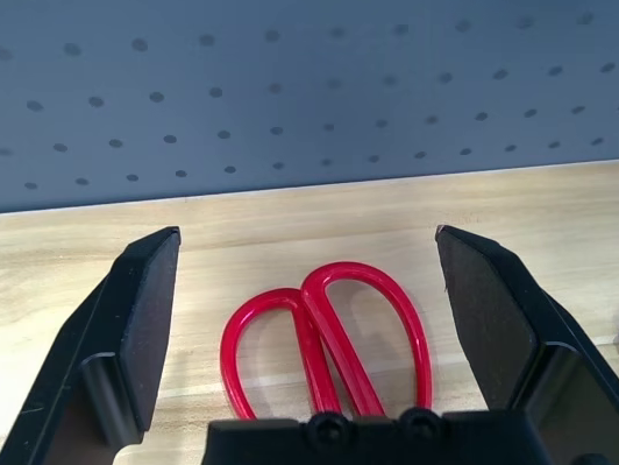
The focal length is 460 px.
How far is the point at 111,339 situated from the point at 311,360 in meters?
0.138

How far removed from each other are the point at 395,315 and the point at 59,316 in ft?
0.562

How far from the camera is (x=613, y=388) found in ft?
0.246

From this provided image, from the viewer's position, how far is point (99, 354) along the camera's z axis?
0.254ft

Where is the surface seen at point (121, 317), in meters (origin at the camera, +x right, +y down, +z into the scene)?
(-0.036, 0.016, 0.085)

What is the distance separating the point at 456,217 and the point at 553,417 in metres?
0.183

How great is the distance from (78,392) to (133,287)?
0.025 metres

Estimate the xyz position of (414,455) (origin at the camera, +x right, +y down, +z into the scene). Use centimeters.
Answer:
(1.3, 2.9, 5.9)

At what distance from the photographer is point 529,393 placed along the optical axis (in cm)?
8.9

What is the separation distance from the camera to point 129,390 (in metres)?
0.084

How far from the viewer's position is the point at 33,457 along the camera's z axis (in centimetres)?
6.1

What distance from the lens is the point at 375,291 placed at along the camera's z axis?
240 millimetres

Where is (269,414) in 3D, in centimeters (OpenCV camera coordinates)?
(-1.9, 8.3, 20.7)

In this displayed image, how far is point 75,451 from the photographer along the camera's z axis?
2.78 inches

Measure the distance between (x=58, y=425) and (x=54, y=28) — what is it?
0.166 meters

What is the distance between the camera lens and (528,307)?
0.091 m

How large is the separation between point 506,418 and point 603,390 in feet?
0.075

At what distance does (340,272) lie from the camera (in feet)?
0.746
